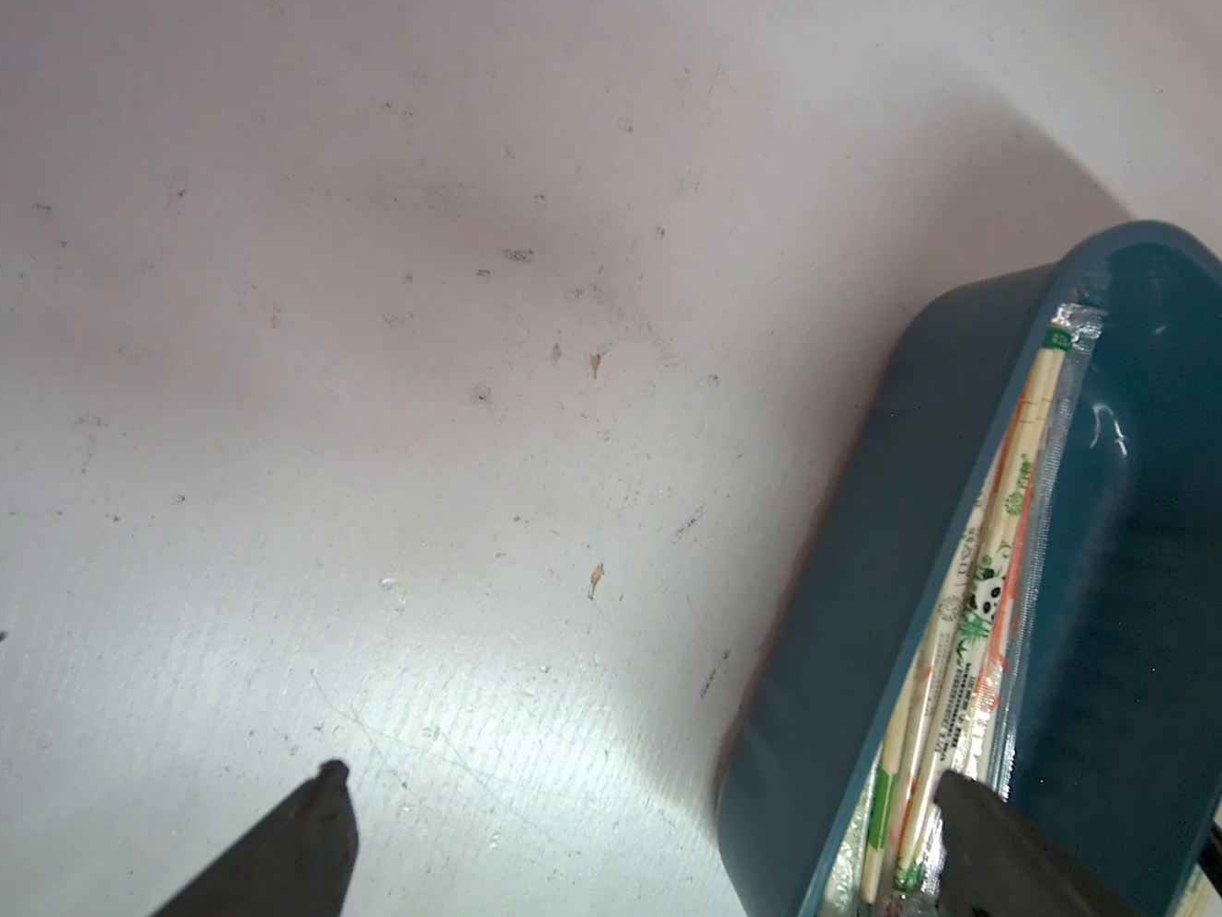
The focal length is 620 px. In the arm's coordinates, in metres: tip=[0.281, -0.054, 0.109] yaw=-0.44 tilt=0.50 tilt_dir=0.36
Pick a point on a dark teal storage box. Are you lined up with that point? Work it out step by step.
Dark teal storage box: pixel (1194, 481)
Spot straight below the gripper: (519, 610)
Error right in the image ≈ 0.265 m
Error up in the image ≈ 0.026 m
Image right, in the arm's axes = (cos(yaw), sin(yaw)) = (cos(-0.44), sin(-0.44)) = (0.905, -0.426)
Image up, in the arm's axes = (-sin(yaw), cos(yaw)) = (0.426, 0.905)
Move = error right × image right + error up × image up = 0.265 × (0.905, -0.426) + 0.026 × (0.426, 0.905) = (0.251, -0.089) m
Target = tip + move = (0.281, -0.054) + (0.251, -0.089) = (0.532, -0.143) m
Distance to move = √(0.251² + (-0.089)²) = 0.266 m
Lined up (within 0.02 m)? 0.266 ≥ 0.02, so no
